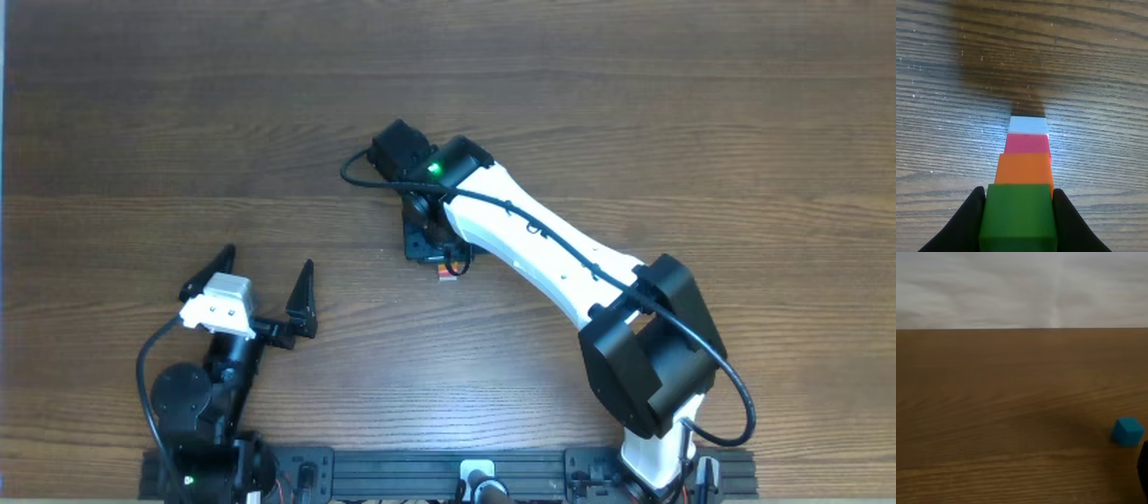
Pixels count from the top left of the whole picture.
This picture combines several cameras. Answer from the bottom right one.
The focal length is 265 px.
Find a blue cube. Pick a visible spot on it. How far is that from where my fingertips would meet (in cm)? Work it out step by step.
Where the fingertips would meet: pixel (1009, 456), depth: about 9.6 cm
Blue cube: pixel (1128, 431), depth: about 33.5 cm
Ahead = object depth - fingertip depth = 33.5 - 9.6 = 23.9 cm
Right of the fingertips: about 15.2 cm
Down from the fingertips: about 5.7 cm
Straight-line distance = sqrt(ahead^2 + right^2 + down^2) = sqrt(23.9^2 + 15.2^2 + 5.7^2) = 28.9 cm
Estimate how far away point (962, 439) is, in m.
0.334
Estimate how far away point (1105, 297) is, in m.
0.664
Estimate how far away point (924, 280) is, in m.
0.565
